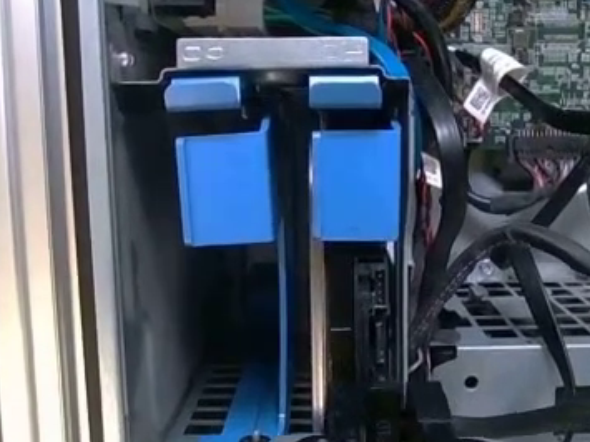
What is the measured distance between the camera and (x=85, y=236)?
0.145 m

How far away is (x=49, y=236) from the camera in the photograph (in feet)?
1.044

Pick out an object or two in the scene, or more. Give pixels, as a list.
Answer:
- black disk wire plug [384, 417]

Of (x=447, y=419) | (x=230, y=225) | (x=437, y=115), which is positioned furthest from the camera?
(x=437, y=115)

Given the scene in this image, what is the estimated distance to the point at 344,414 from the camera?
150 millimetres

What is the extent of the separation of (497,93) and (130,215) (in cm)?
11.4

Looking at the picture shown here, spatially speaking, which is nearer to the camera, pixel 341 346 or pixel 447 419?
pixel 447 419

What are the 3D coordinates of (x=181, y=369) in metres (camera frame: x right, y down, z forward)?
(-0.038, 0.050, 0.225)

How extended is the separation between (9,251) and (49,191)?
0.115ft

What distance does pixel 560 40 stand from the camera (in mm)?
274

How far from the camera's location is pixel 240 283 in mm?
306

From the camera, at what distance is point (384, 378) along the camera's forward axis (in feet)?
0.548

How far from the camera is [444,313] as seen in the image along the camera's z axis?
0.250 metres

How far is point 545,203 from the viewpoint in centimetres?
28.0

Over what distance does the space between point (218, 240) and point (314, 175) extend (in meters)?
0.027

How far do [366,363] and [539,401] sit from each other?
0.088 m

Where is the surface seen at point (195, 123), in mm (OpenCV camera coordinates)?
(-23, -23, 154)

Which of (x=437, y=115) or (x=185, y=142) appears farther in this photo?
(x=437, y=115)
